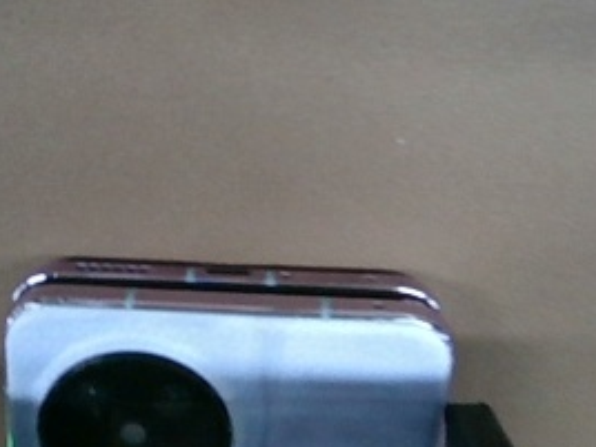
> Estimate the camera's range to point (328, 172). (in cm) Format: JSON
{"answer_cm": 14.5}
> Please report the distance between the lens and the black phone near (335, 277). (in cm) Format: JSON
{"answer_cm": null}
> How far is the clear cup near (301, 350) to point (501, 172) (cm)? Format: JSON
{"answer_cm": null}
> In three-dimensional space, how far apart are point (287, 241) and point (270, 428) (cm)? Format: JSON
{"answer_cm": 3.1}
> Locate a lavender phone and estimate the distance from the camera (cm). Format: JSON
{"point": [267, 439], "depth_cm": 14.7}
